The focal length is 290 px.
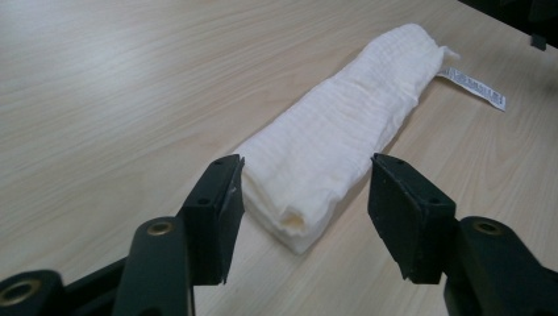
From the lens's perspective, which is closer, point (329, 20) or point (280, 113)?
point (280, 113)

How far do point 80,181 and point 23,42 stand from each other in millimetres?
148

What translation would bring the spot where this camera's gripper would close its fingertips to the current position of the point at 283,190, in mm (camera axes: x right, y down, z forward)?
(-7, 12, 65)

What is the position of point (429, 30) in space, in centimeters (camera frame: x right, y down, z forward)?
(20.5, -17.4, 38.7)

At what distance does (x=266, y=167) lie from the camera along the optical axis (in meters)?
0.182

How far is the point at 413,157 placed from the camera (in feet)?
0.769

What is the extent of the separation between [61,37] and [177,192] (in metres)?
0.183

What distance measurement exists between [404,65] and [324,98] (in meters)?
0.113

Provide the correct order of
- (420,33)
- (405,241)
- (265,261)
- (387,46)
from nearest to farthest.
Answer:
(405,241)
(265,261)
(387,46)
(420,33)

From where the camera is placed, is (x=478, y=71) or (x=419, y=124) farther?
(x=478, y=71)

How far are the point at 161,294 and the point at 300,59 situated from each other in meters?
0.268

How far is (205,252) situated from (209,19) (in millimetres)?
287

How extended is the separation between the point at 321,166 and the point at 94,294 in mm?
150

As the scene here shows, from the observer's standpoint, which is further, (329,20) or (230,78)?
(329,20)

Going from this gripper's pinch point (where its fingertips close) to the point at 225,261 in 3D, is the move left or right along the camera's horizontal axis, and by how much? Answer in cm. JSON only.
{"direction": "left", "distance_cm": 2.4}

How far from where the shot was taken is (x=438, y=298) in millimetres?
171

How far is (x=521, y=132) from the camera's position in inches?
11.22

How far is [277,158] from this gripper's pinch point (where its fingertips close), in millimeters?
76

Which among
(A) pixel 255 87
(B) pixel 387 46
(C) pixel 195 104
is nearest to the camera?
(C) pixel 195 104

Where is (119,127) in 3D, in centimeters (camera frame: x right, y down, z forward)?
(-11.1, -2.2, 19.7)

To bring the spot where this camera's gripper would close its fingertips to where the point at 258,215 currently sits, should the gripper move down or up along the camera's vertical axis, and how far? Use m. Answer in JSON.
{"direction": "down", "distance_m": 0.028}

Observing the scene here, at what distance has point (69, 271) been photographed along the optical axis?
0.464 ft

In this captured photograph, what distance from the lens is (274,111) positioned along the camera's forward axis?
235 millimetres

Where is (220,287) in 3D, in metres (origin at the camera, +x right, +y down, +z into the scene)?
(-0.031, 0.069, 0.151)

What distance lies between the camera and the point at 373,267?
0.572 feet

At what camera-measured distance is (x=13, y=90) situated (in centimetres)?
19.8

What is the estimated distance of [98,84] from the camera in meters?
0.215
